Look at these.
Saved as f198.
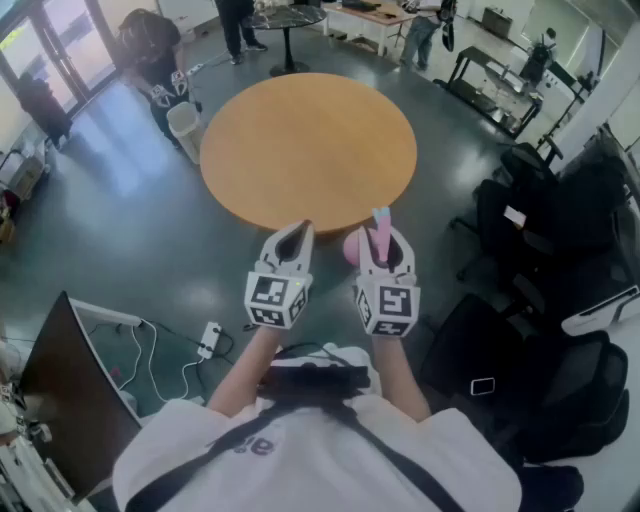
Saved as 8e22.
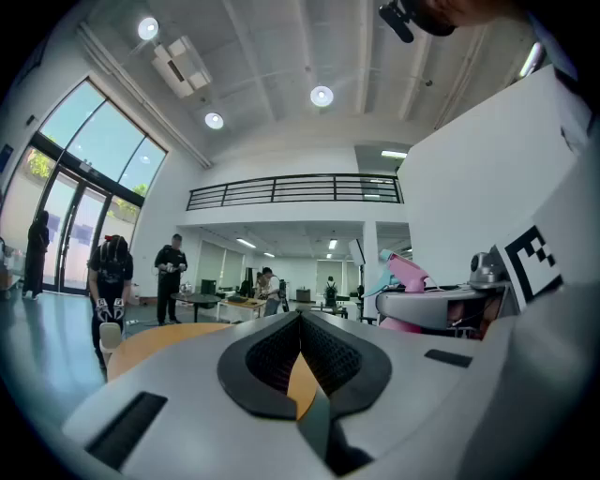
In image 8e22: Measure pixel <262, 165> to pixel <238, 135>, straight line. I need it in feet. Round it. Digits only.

5

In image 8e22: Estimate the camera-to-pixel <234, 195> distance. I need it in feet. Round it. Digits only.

10

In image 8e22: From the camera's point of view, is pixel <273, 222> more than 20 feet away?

no

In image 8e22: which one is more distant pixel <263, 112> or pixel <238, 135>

pixel <238, 135>

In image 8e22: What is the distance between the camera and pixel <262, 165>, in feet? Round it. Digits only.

10

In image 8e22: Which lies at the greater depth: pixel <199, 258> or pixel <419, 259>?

pixel <199, 258>

